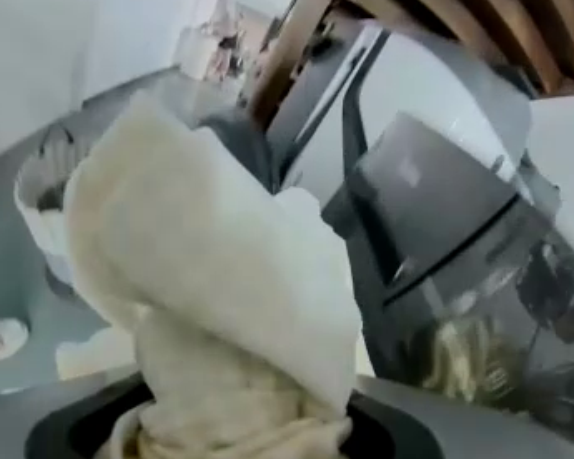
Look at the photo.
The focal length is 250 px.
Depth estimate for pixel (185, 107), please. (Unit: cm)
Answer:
232 centimetres
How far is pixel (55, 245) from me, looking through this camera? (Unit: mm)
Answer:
445 millimetres
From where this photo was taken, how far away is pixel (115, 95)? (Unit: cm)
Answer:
177 centimetres
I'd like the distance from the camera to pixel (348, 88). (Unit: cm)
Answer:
62 centimetres
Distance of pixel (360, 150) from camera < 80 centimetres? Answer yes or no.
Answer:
yes
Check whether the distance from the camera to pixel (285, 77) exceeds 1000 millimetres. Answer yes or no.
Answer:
yes
